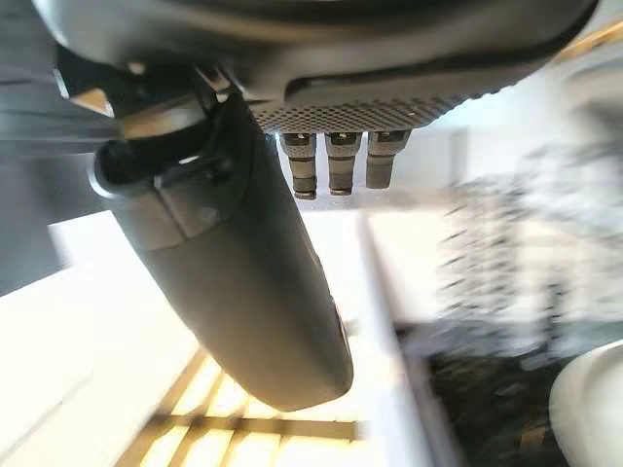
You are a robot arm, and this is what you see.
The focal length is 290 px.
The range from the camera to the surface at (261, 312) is 72 millimetres.
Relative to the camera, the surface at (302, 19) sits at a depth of 45 millimetres.
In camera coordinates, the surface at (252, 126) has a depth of 60 millimetres.
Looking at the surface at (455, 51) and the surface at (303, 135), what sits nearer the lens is the surface at (455, 51).
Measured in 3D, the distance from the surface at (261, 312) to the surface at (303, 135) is 78 millimetres.
